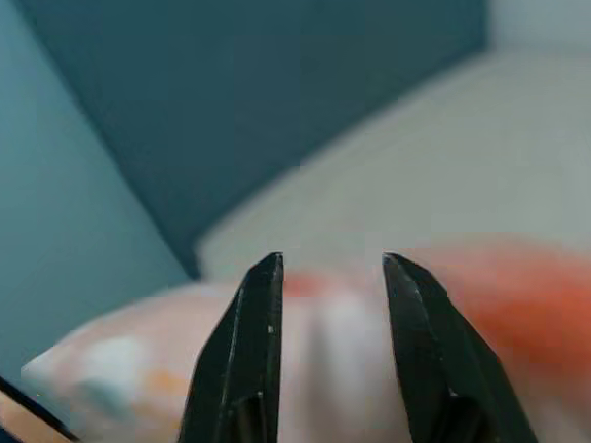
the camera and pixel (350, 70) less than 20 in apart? No.
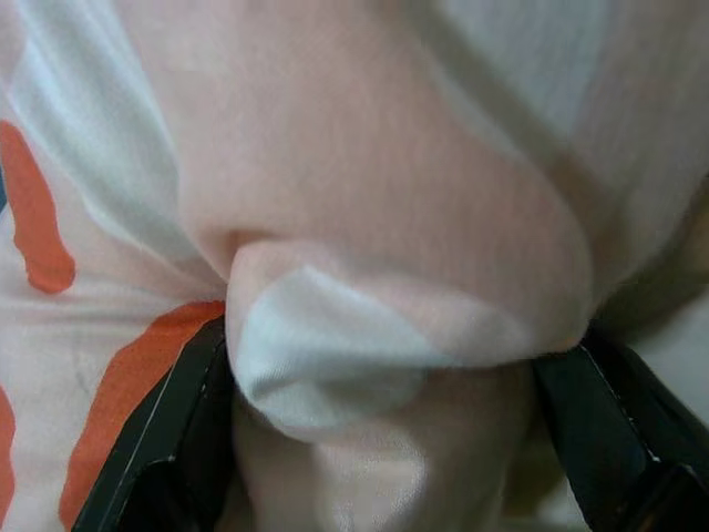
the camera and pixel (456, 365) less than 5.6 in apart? Yes.
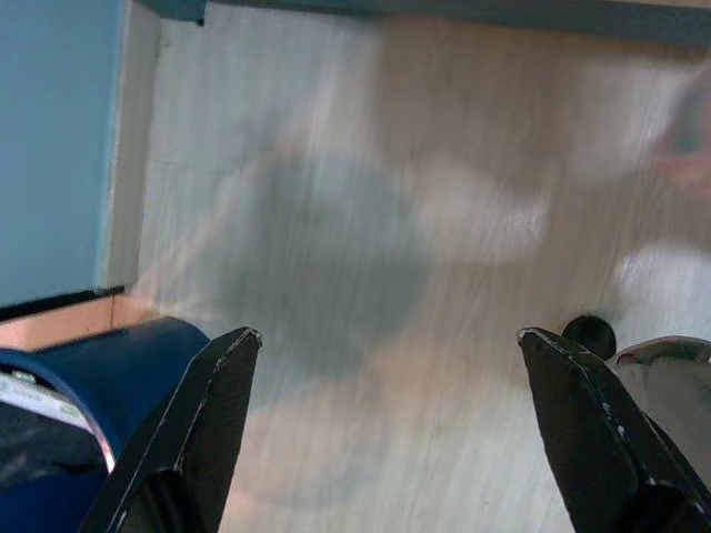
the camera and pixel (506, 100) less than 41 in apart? Yes.
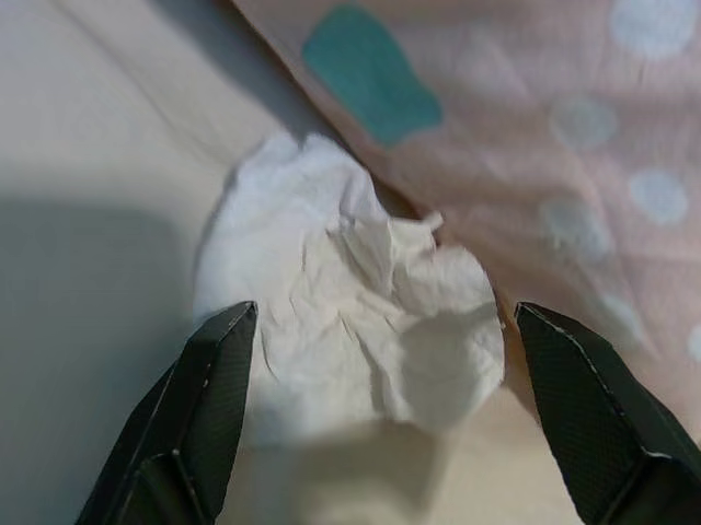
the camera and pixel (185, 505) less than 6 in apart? Yes.
